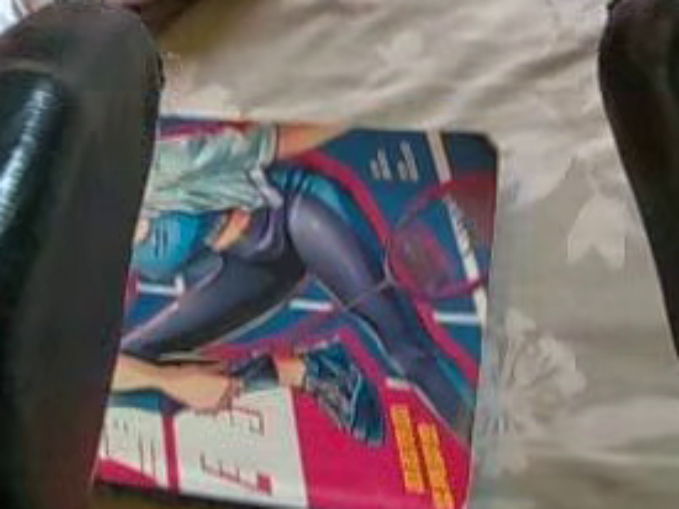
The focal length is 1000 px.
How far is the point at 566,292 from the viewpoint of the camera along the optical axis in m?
0.38

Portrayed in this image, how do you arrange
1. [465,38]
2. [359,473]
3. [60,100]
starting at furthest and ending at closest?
[465,38]
[359,473]
[60,100]

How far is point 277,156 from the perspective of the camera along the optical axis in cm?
40.7

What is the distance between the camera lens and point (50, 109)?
68mm

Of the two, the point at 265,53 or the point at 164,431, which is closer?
the point at 164,431

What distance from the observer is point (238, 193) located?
1.325 ft

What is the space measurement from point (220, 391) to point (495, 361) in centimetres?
10.1

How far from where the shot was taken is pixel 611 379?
1.187 ft

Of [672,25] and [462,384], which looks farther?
[462,384]

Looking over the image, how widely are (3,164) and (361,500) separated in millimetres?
297

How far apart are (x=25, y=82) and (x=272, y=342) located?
0.31 m

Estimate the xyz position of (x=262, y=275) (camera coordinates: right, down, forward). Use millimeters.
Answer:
(-30, 8, 387)

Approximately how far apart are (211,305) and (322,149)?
3.07 inches

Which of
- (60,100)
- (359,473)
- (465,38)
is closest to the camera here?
(60,100)

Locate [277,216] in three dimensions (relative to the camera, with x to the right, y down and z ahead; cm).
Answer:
(-2.5, -1.6, 39.8)

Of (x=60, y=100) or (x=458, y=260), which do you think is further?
(x=458, y=260)

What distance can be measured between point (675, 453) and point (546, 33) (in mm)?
193

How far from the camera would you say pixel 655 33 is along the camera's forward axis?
0.281 ft

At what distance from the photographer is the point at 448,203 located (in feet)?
1.28

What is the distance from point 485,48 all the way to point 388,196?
95 millimetres

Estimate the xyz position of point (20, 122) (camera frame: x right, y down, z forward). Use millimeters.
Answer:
(-22, -9, 67)

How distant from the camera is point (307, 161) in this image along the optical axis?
0.41 metres

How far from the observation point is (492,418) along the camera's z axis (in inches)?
14.32
